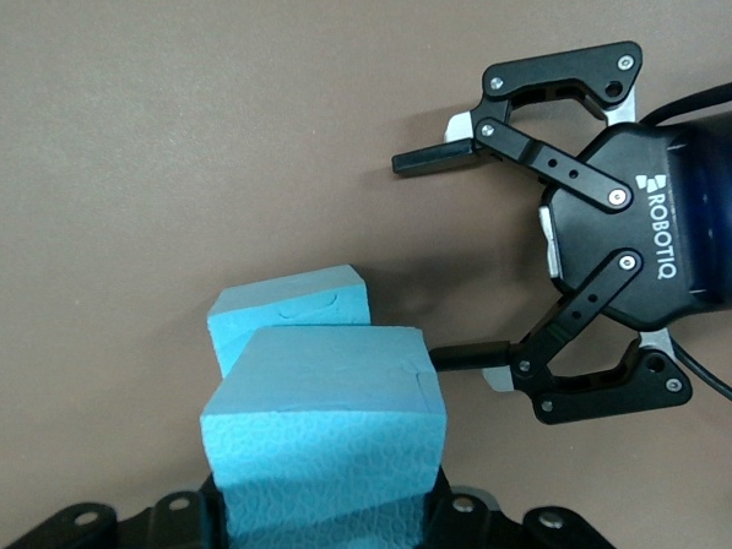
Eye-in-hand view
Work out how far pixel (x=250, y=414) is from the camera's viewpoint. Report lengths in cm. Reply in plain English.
I'd estimate 11.1cm.

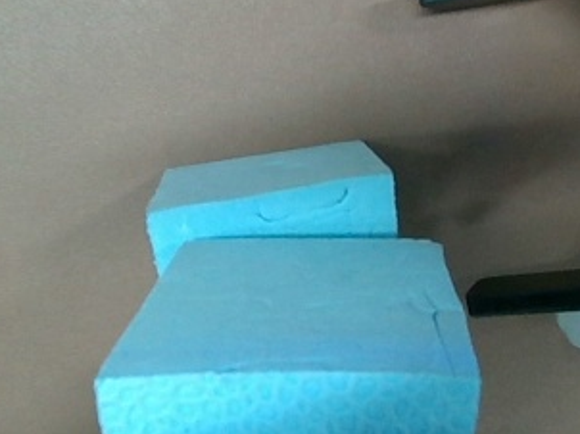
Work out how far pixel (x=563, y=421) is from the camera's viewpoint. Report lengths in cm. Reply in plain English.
I'd estimate 27.1cm.

